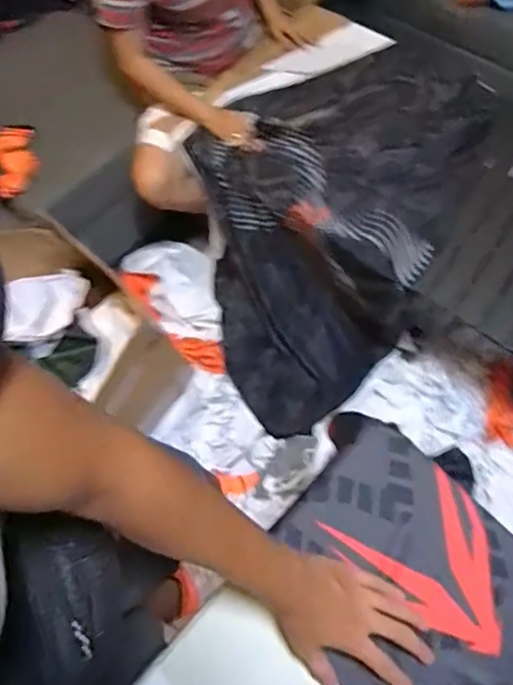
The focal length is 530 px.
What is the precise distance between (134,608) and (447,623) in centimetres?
31.5

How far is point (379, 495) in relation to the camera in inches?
24.54

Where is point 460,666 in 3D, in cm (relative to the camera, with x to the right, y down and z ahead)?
(20.5, 31.3, 56.7)

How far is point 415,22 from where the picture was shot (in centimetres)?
145.6

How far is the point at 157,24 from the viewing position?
1177mm

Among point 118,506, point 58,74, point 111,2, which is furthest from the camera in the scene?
point 58,74

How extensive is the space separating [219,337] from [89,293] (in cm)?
32.5

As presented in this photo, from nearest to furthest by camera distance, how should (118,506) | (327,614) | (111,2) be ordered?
(118,506)
(327,614)
(111,2)

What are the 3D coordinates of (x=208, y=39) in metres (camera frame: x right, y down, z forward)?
(-0.126, -0.774, 1.268)

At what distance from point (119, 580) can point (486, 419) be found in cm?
100.6

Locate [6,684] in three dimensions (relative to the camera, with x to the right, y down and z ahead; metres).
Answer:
(-0.154, 0.210, 0.407)

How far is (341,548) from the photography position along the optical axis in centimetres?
61.4

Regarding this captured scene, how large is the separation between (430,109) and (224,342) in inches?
30.56

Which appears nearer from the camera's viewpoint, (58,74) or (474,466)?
(474,466)

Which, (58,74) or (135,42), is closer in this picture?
(135,42)

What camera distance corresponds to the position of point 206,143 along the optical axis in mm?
1214

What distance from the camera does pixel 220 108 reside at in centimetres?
121.8

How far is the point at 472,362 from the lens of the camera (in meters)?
1.353

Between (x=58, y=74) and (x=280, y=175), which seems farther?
(x=58, y=74)

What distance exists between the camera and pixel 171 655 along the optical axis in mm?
614

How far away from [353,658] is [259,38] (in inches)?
54.00

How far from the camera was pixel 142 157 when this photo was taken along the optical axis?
1221 millimetres

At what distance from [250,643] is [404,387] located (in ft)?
2.885
